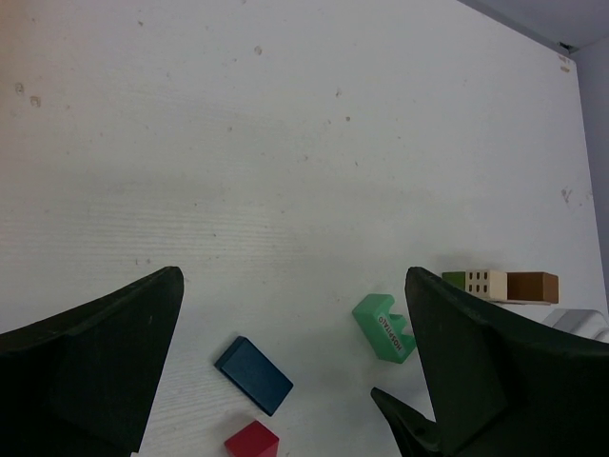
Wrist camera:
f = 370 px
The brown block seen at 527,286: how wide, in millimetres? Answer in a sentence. From the image, the width of the brown block seen at 527,286 is estimated at 29 mm.
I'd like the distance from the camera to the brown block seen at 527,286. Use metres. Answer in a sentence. The brown block seen at 527,286 lies at roughly 0.379 m from the camera.
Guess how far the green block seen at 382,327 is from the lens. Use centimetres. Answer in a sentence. The green block seen at 382,327 sits 33.9 cm from the camera.
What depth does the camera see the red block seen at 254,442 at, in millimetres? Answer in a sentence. In this image, the depth of the red block seen at 254,442 is roughly 273 mm.
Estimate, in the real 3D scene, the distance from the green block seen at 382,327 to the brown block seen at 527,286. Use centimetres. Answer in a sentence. The green block seen at 382,327 and the brown block seen at 527,286 sit about 16.7 cm from each other.
